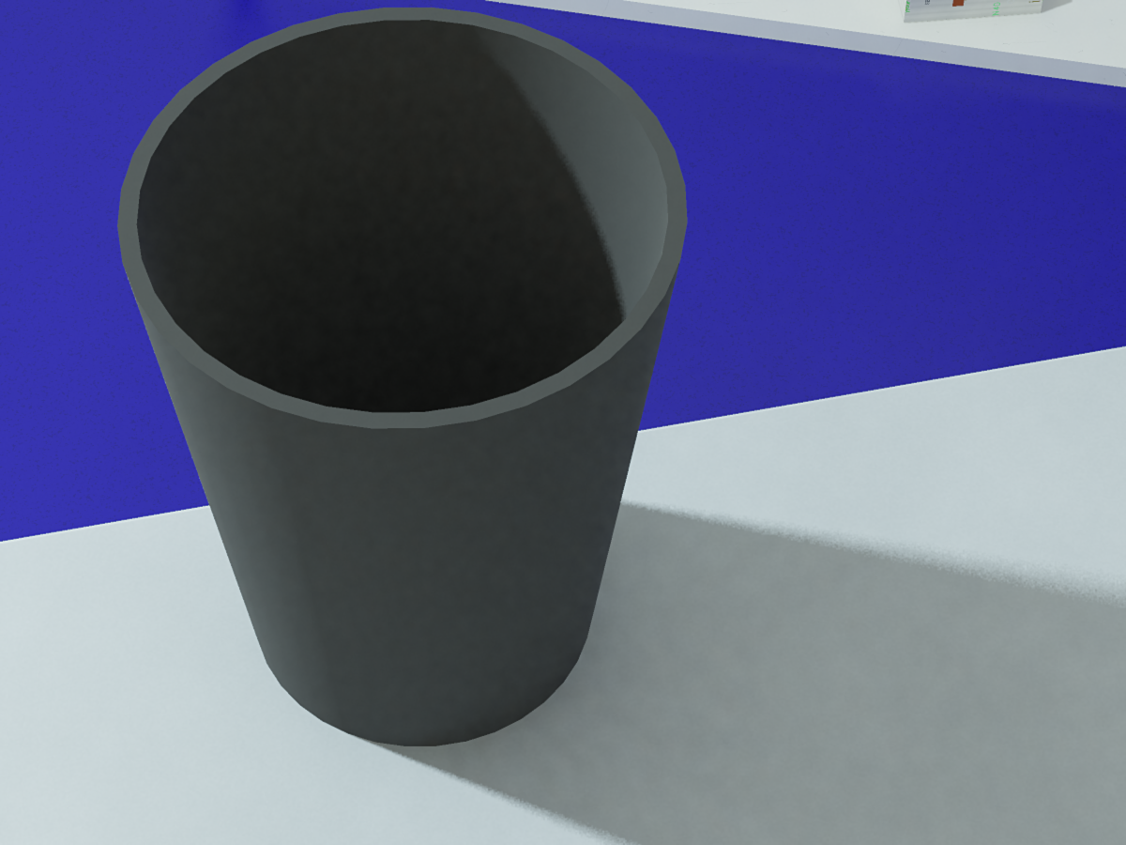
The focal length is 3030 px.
width (the cup @ <409, 289>):
8.4 cm
est. length of the cup @ <409, 289>:
12.8 cm
the cup @ <409, 289> depth (from camera):
54.4 cm
